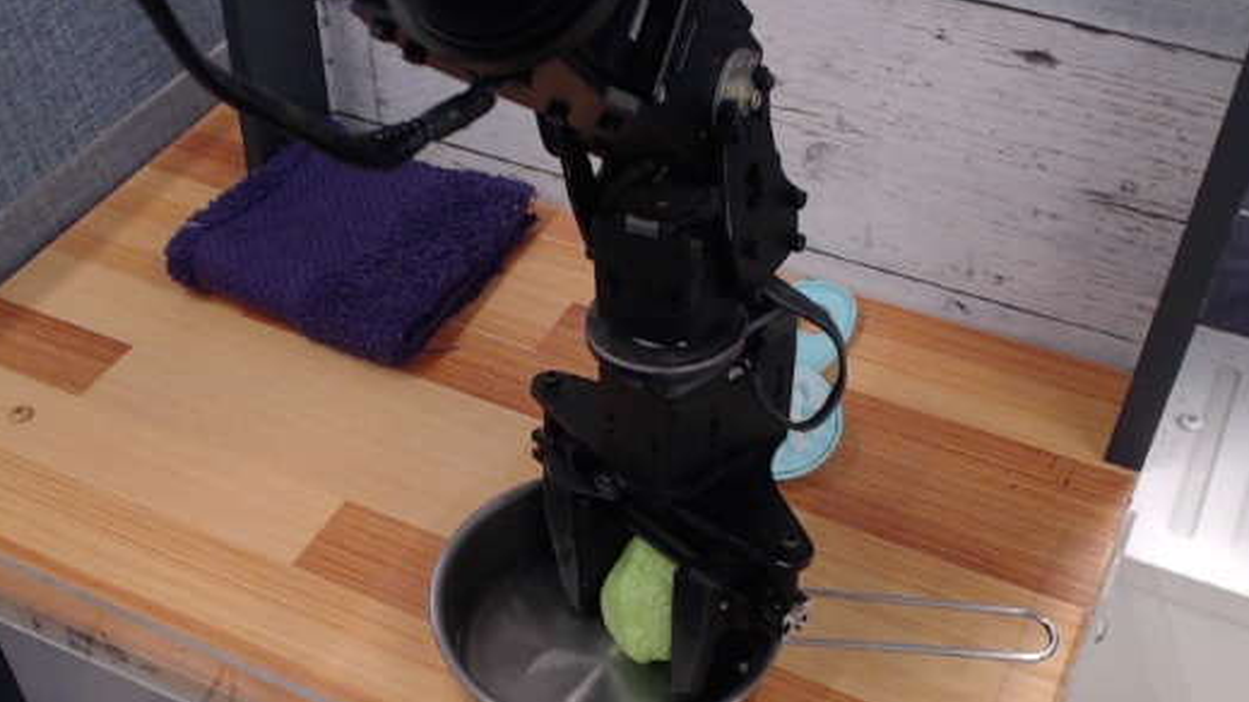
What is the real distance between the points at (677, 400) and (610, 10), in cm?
13.0
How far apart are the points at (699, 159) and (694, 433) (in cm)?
8.1
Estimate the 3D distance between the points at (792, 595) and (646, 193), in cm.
10.8
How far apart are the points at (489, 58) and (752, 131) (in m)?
0.088
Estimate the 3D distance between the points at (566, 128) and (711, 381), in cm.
7.3
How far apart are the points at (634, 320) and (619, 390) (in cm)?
2.5
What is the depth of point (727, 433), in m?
0.379
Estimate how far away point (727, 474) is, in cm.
38.4
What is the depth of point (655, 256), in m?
0.338
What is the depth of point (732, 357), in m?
0.356
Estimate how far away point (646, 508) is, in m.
0.402
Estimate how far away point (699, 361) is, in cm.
34.8
